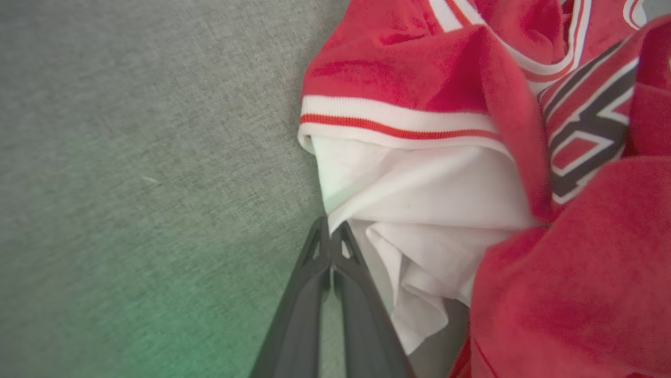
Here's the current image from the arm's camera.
(1) depth from camera for the bunched white sleeve at pixel (419, 178)
Solution: 4.4 inches.
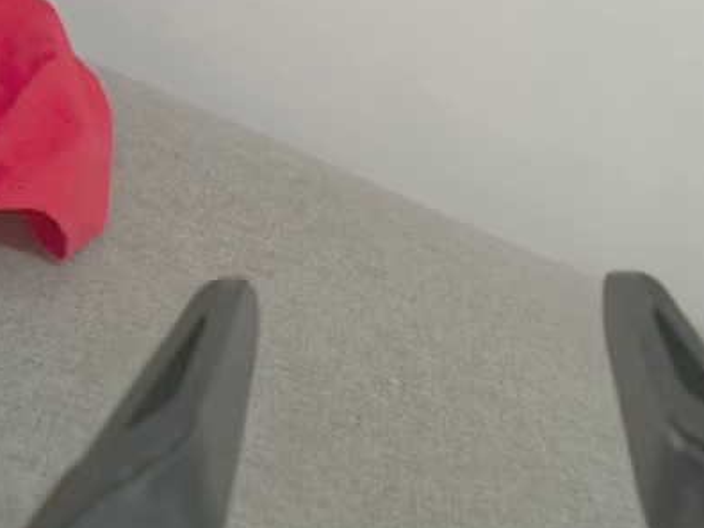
(2) depth from camera for the surface at (0, 147)
Solution: 11.5 inches.
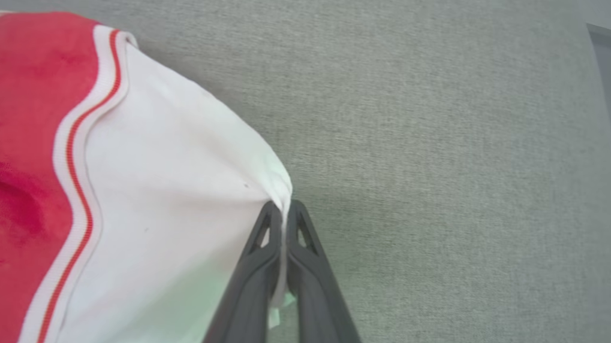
(3) depth from camera for the white sleeve at pixel (166, 181)
Solution: 5.1 inches.
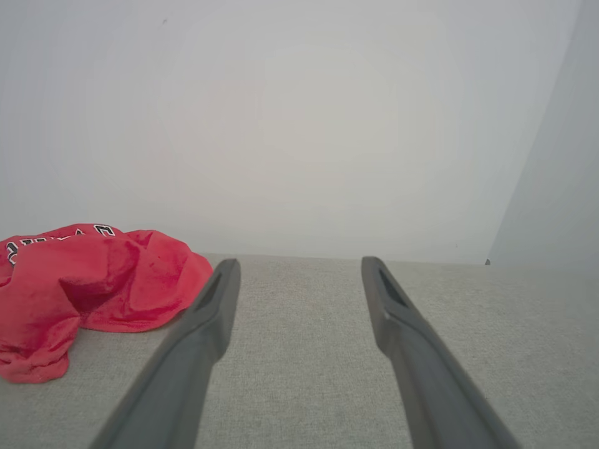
(4) depth from camera for the garment at pixel (75, 287)
Solution: 10.6 inches.
